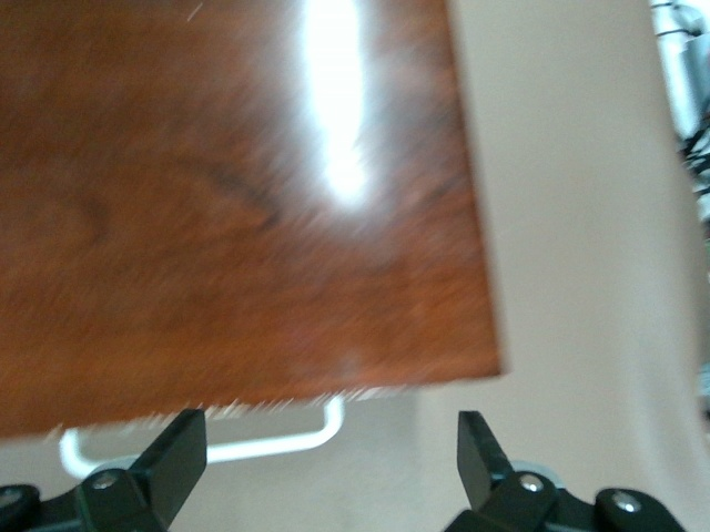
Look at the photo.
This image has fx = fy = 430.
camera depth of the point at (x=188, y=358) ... 0.21 m
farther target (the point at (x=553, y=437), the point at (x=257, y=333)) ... The point at (x=553, y=437)
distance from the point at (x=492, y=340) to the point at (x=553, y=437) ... 0.28 m
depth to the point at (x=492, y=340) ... 0.23 m
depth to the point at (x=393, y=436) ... 0.42 m
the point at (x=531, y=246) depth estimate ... 0.47 m
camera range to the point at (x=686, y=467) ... 0.45 m
